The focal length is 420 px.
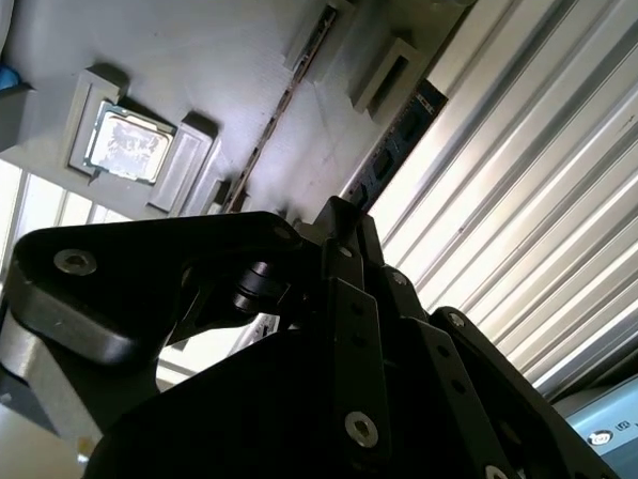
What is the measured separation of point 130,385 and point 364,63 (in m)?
0.18

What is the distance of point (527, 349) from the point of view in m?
0.31

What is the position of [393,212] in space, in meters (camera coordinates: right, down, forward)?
(0.044, -0.016, 0.248)

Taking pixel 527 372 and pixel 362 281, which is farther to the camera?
pixel 527 372

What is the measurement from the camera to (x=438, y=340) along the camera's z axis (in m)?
0.09

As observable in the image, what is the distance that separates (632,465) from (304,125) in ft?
1.17

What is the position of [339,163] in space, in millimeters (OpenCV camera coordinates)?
(11, -41, 226)

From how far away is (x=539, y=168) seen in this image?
23.3 centimetres

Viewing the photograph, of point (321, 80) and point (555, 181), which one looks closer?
point (321, 80)

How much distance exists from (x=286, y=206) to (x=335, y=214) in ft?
0.33

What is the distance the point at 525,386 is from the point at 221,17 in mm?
188

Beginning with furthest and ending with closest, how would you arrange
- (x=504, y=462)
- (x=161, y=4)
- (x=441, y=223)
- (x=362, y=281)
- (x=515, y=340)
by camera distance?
(x=515, y=340) → (x=441, y=223) → (x=161, y=4) → (x=362, y=281) → (x=504, y=462)

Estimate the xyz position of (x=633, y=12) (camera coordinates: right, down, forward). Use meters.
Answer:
(0.146, -0.105, 0.193)

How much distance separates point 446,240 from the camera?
0.26 metres

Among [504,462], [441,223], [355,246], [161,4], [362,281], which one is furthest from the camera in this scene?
[441,223]

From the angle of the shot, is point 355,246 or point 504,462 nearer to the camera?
point 504,462

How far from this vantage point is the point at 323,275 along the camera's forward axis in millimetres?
103

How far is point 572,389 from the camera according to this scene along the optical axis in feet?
1.08

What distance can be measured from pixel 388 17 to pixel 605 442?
0.32 m

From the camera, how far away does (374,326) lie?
0.284 feet

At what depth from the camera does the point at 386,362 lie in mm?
91

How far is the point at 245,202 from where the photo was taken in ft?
0.78
